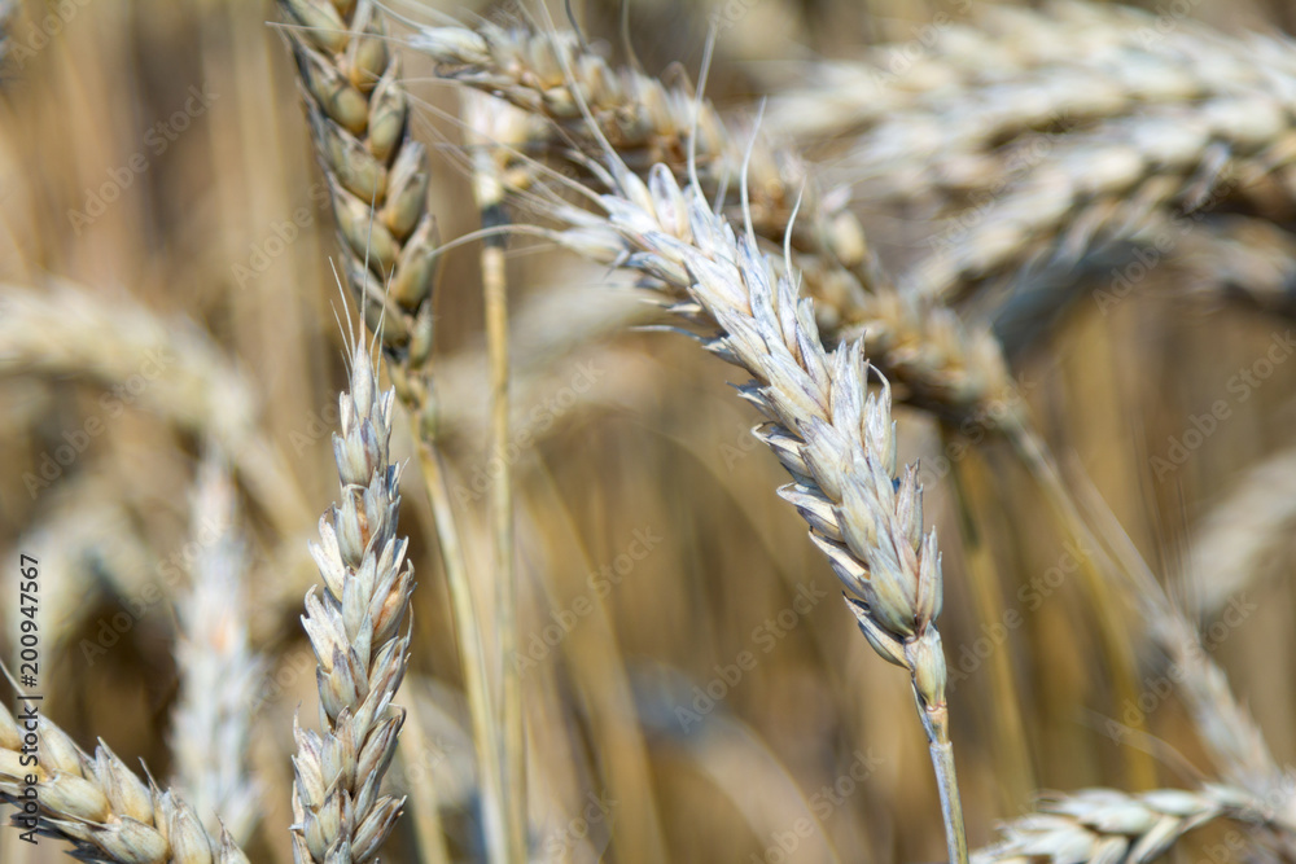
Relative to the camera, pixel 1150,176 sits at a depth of 15.9 centimeters.
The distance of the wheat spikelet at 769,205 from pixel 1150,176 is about 6.9 centimeters.
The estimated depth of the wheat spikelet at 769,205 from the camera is 13.5 centimeters.
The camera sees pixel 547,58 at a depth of 12.1 centimeters.
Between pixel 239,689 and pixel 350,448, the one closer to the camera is pixel 350,448.
